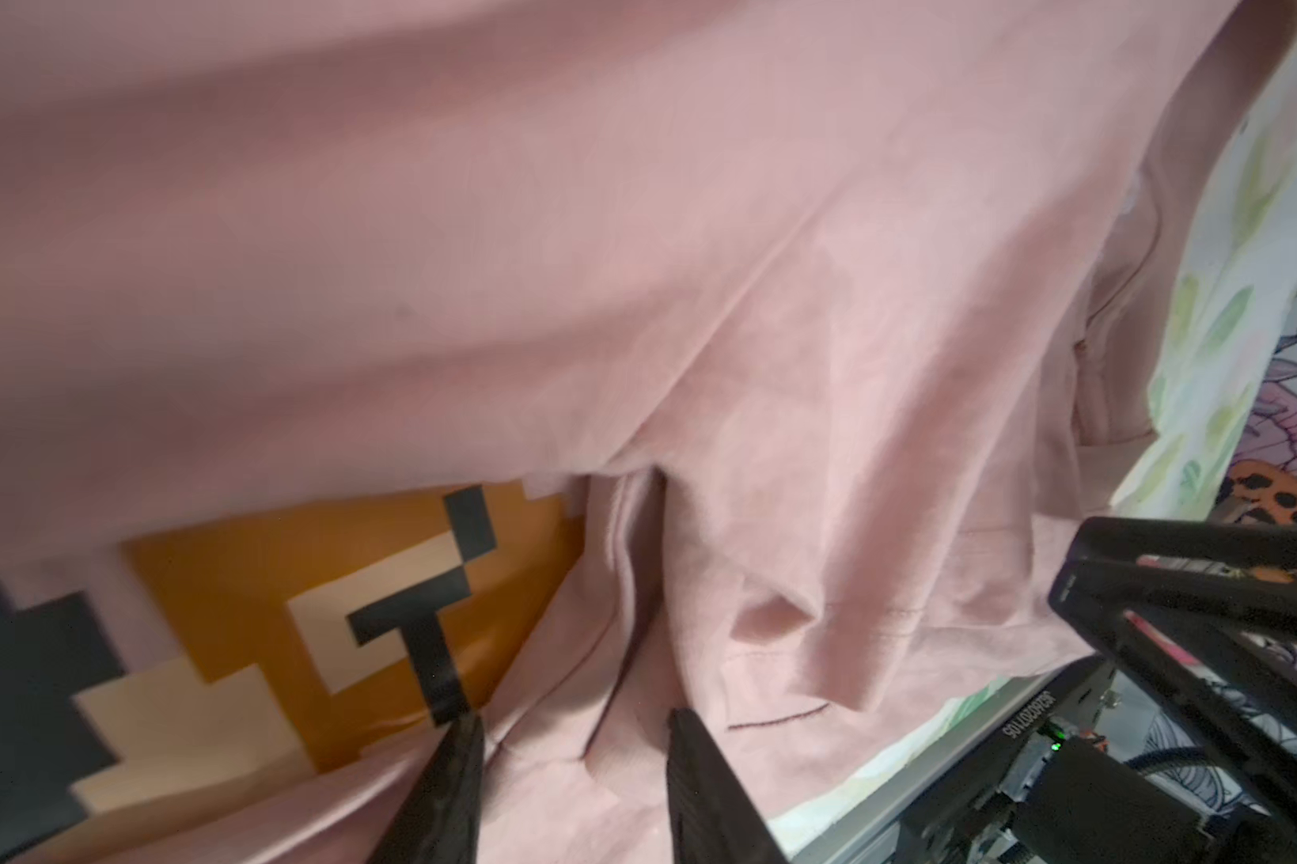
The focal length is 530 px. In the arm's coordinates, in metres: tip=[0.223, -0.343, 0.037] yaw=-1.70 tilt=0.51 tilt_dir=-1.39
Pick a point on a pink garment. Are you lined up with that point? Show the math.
Pink garment: pixel (178, 353)
Where the gripper would land: (547, 706)
Error right in the picture ≈ -0.046 m
Error up in the picture ≈ 0.068 m
Picture right, in the arm's axes = (cos(yaw), sin(yaw)) = (cos(-1.70), sin(-1.70)) = (-0.129, -0.992)
Picture up, in the arm's axes = (-sin(yaw), cos(yaw)) = (0.992, -0.129)
Move = error right × picture right + error up × picture up = -0.046 × (-0.129, -0.992) + 0.068 × (0.992, -0.129) = (0.073, 0.037) m
Goal = tip + move = (0.223, -0.343) + (0.073, 0.037) = (0.296, -0.306) m
Distance to move = √(0.073² + 0.037²) = 0.082 m
Lined up (within 0.02 m)? 0.082 ≥ 0.02, so no
